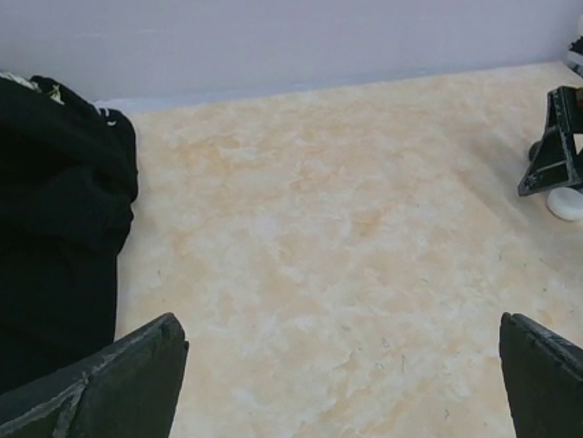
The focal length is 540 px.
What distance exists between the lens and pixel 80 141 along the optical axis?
1.639 feet

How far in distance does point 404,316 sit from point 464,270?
3.85 inches

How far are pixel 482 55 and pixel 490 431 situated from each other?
0.630 metres

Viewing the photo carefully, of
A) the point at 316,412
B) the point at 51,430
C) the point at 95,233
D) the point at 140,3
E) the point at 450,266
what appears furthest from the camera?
the point at 140,3

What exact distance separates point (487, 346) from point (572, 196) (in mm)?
267

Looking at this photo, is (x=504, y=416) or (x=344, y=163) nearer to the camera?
(x=504, y=416)

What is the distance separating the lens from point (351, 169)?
639 millimetres

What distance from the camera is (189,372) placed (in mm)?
431

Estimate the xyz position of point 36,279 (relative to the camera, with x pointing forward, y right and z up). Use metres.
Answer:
(0.449, -0.206, -0.050)

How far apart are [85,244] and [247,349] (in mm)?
156

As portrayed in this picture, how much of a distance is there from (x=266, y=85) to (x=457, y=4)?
29.8 centimetres

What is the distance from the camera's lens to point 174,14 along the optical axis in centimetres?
62.4

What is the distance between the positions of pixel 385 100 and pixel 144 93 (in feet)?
1.048

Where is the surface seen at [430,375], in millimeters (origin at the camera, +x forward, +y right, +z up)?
(450, 121, -137)

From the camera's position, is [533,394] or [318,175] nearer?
[533,394]

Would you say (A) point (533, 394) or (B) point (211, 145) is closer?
(A) point (533, 394)

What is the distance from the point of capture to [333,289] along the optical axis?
50.7cm

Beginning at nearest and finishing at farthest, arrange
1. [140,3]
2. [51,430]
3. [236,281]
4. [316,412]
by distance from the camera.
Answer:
[51,430]
[316,412]
[236,281]
[140,3]

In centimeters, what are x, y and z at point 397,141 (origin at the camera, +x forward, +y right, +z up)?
(69.0, 13.8, 9.9)

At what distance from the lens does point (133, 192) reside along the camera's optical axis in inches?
21.11

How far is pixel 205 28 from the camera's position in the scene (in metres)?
0.648

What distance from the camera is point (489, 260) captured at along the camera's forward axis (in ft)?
1.830

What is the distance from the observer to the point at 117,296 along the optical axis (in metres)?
0.459
